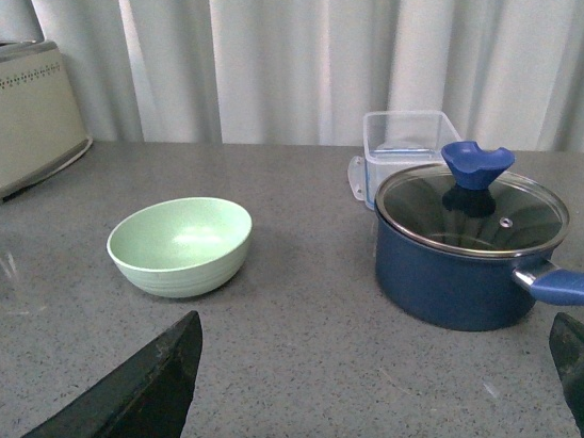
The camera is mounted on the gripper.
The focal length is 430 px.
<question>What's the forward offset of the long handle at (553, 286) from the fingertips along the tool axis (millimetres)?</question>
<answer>approx. 163 millimetres</answer>
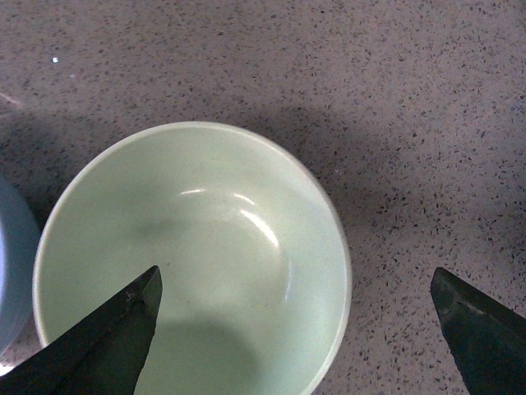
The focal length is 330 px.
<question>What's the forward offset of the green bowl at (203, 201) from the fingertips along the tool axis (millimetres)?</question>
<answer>approx. 77 millimetres</answer>
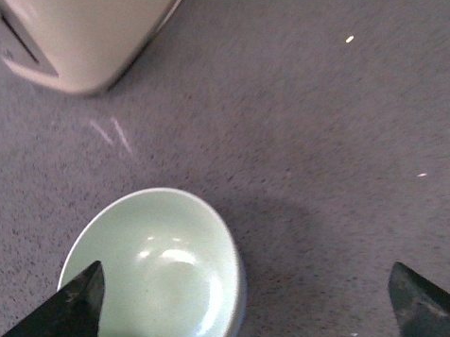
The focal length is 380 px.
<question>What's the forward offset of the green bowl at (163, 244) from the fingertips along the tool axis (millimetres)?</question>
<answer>approx. 159 millimetres</answer>
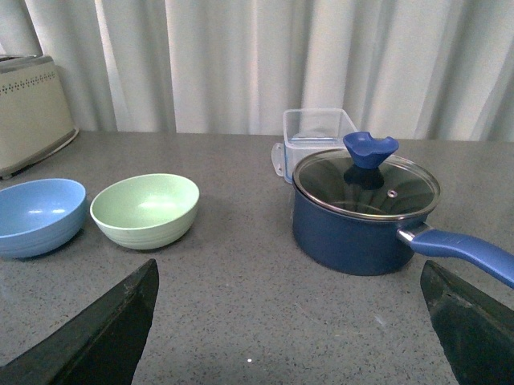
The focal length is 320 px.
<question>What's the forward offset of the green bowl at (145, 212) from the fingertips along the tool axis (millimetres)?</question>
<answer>approx. 311 millimetres</answer>
